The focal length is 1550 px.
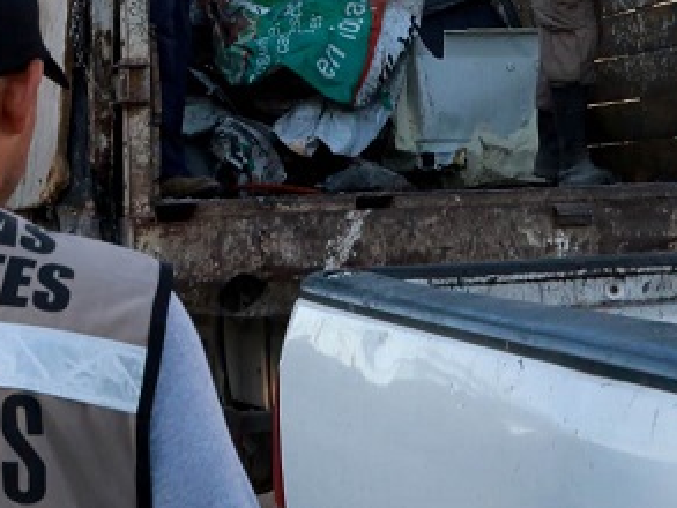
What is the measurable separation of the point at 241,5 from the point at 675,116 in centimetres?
162

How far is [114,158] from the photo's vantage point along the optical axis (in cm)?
415

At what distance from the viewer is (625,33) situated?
589 cm

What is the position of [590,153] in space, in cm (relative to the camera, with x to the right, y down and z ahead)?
(99, -40, 606)

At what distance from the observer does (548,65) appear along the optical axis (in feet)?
18.4

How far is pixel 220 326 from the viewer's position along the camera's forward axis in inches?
168

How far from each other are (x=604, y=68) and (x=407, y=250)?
2.03 metres

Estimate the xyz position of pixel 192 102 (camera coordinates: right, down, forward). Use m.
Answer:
(-0.49, -0.51, 5.30)

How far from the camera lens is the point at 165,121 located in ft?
15.8

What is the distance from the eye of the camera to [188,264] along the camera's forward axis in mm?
4005

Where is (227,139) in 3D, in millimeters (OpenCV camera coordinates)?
(-359, -375, 5116)

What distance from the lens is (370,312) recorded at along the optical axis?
2.34 metres

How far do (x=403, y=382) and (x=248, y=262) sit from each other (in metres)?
1.95

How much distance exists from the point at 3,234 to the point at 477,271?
166cm

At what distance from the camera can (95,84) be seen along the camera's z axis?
421 centimetres

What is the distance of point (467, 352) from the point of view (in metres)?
1.99

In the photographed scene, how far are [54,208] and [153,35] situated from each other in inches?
24.4

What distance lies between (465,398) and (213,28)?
3712 mm
